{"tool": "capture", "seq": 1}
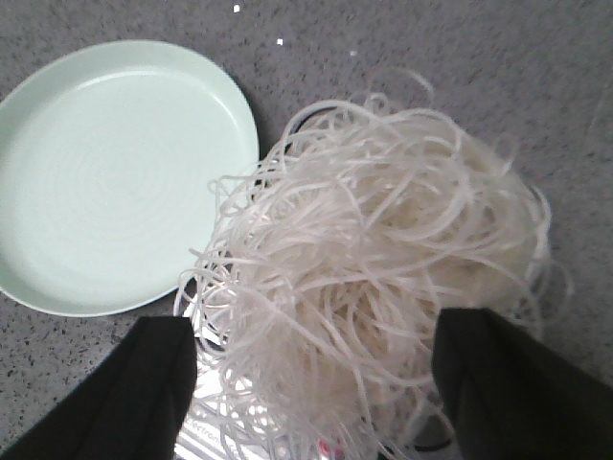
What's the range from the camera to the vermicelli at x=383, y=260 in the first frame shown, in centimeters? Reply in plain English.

Measured from the camera, the vermicelli at x=383, y=260 in the first frame shown is 17.8 cm away.

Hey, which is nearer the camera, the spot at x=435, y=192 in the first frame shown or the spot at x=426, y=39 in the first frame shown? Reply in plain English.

In the depth comparison of the spot at x=435, y=192 in the first frame shown and the spot at x=426, y=39 in the first frame shown, the closer one is the spot at x=435, y=192 in the first frame shown.

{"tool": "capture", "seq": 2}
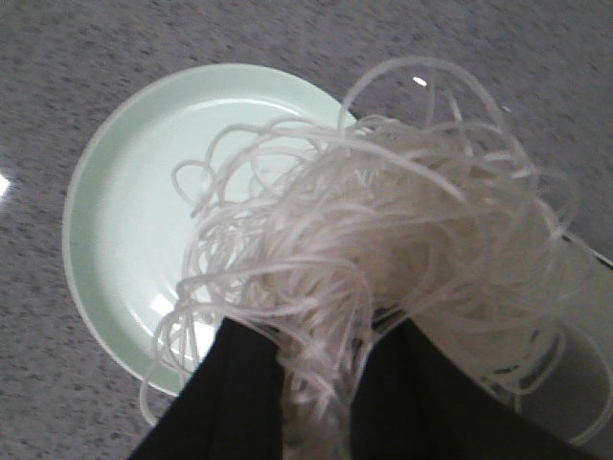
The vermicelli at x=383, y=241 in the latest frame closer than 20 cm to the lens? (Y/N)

Y.

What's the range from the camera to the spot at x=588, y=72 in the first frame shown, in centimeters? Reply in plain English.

The z-distance from the camera to the spot at x=588, y=72 in the first frame shown is 31.6 cm.

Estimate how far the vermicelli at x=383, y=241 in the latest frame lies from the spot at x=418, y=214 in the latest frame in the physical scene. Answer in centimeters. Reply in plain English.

A string stretched from the spot at x=418, y=214 in the latest frame to the vermicelli at x=383, y=241 in the latest frame would measure 1.4 cm.

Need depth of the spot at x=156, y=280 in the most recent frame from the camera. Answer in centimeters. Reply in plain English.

The depth of the spot at x=156, y=280 in the most recent frame is 27.1 cm.

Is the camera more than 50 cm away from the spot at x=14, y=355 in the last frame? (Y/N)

N.

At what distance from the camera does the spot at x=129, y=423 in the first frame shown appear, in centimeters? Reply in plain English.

Relative to the camera, the spot at x=129, y=423 in the first frame shown sits at a depth of 7.3 cm.

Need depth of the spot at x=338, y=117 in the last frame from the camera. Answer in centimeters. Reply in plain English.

The spot at x=338, y=117 in the last frame has a depth from the camera of 27.2 cm.

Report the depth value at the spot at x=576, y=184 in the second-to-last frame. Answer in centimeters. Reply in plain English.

The spot at x=576, y=184 in the second-to-last frame is at a depth of 28.8 cm.

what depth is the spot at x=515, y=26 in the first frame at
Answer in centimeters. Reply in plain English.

The spot at x=515, y=26 in the first frame is at a depth of 33.5 cm.

